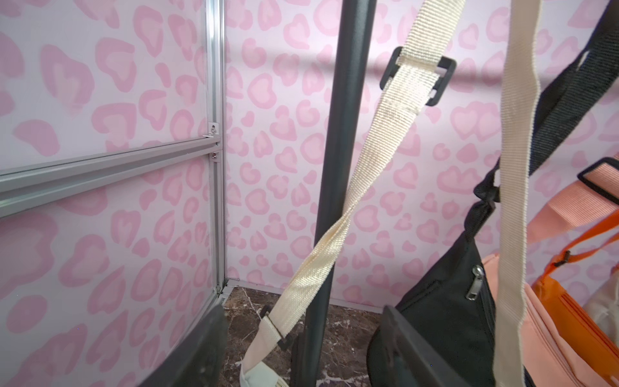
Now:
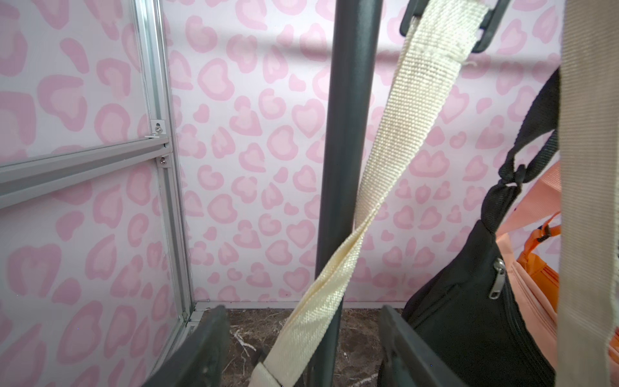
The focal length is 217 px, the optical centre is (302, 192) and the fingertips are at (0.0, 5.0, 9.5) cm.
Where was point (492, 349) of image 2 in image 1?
[472, 349]
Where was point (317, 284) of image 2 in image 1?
[310, 257]
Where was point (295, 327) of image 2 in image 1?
[293, 288]
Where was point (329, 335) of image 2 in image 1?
[319, 300]
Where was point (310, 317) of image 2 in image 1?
[304, 282]
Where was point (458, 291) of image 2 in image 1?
[438, 287]
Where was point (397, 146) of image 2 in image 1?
[371, 166]
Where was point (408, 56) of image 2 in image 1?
[381, 105]
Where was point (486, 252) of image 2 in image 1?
[461, 256]
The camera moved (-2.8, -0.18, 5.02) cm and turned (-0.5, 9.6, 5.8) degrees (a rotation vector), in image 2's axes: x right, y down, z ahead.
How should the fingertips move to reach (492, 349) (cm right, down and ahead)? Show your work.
Match in image 1: (472, 349)
Lens distortion: small
Corrected for the turn = (472, 349) rotated by (0.5, -9.6, -5.8) degrees = (432, 315)
Disparity in x = 432 - 492 = -60 px
Pixels from centre = 432 - 302 = 130 px
Depth = (focal length * move right - pixels from centre * move ahead) / disparity = (217 * (-2.8) - 130 * 5.02) / (-60) = (-607.6 - 652.6) / (-60) = -1260.2 / (-60) = 21.0 cm
Right of the camera: about 18.5 cm
Down from the camera: about 14.2 cm
Offset = (right, down, depth) - fingertips = (18.5, 14.2, 21.0) - (0.0, 5.0, 9.5) = (18.5, 9.2, 11.5) cm
Would closing now pinch that exact spot? no
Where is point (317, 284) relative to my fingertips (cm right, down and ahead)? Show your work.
Match in image 1: (310, 257)
Lens distortion: small
Corrected for the turn = (310, 257) rotated by (0.5, -9.6, -5.8) degrees = (280, 256)
Disparity in x = 280 - 317 = -37 px
Pixels from centre = 280 - 302 = -22 px
Depth = (focal length * move right - pixels from centre * move ahead) / disparity = (217 * (-2.8) - (-22) * 5.02) / (-37) = (-607.6 - (-110.44)) / (-37) = -497.16 / (-37) = 13.4 cm
Right of the camera: about 0.9 cm
Down from the camera: about 5.4 cm
Offset = (right, down, depth) - fingertips = (0.9, 5.4, 13.4) - (0.0, 5.0, 9.5) = (0.9, 0.4, 3.9) cm
Would closing now pinch that exact spot? no
